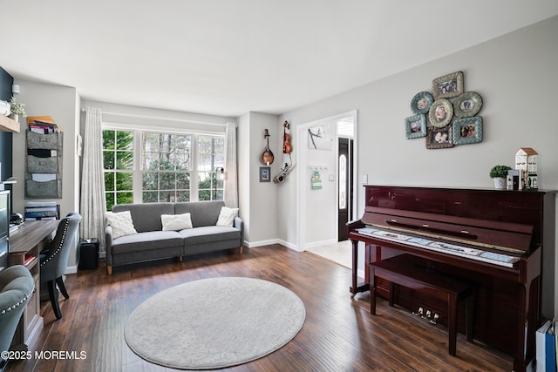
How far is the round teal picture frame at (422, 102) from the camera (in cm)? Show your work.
Opposite edges: (410, 101), (433, 101)
Physical size: about 25.1 cm
Apparent size = 433 - 410 = 23 px
Focal length: about 280 px
Distance = focal length * physical size / apparent size = 280 * 25.1 / 23 = 305.6 cm
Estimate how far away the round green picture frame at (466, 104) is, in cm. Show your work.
Opposite edges: (453, 104), (483, 104)
Physical size: about 28.5 cm
Apparent size = 483 - 453 = 30 px
Distance = focal length * physical size / apparent size = 280 * 28.5 / 30 = 266.0 cm
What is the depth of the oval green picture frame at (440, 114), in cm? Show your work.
Opposite edges: (440, 98), (440, 128)
Physical size: about 30.7 cm
Apparent size = 128 - 98 = 30 px
Distance = focal length * physical size / apparent size = 280 * 30.7 / 30 = 286.5 cm
